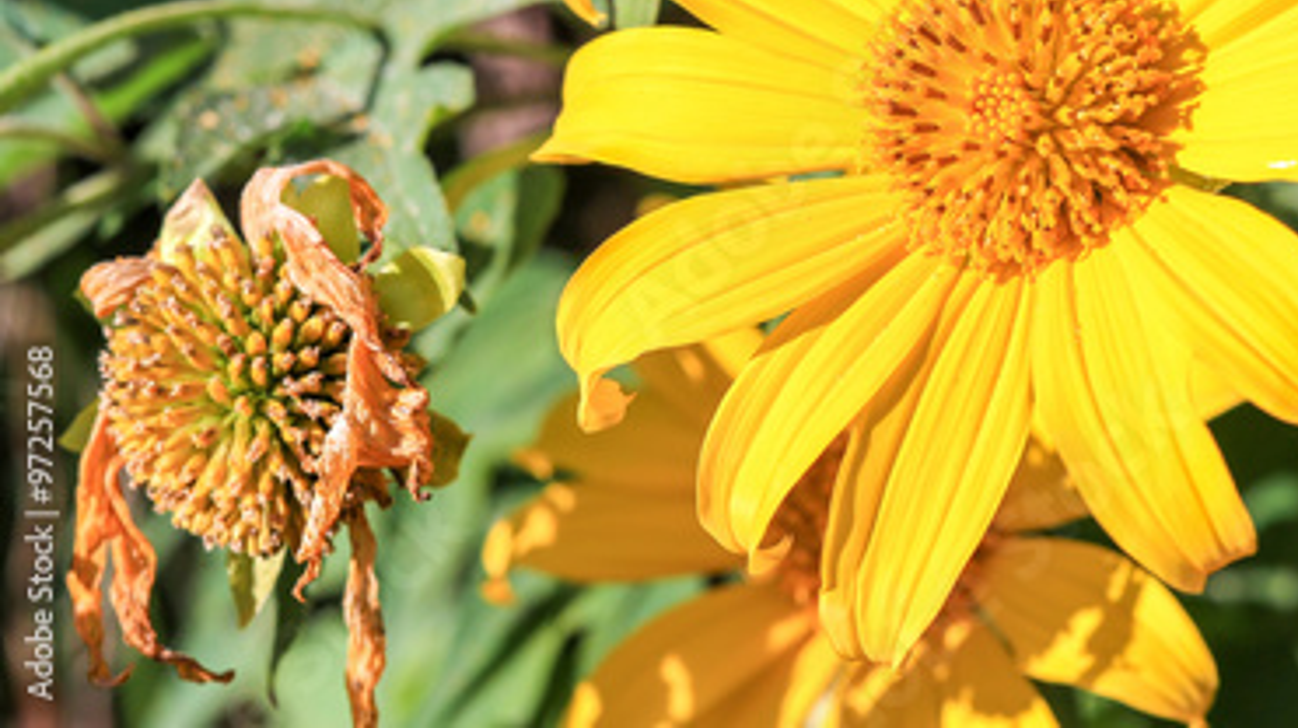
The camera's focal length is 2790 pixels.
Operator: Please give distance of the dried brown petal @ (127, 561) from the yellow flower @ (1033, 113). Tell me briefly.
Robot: Best guess: 0.101 m.
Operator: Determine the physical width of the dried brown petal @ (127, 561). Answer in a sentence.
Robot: It measures about 0.009 m.
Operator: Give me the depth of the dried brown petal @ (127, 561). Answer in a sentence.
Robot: The depth is 0.279 m.
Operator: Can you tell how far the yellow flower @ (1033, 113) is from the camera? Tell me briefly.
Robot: Somewhere near 0.275 m.
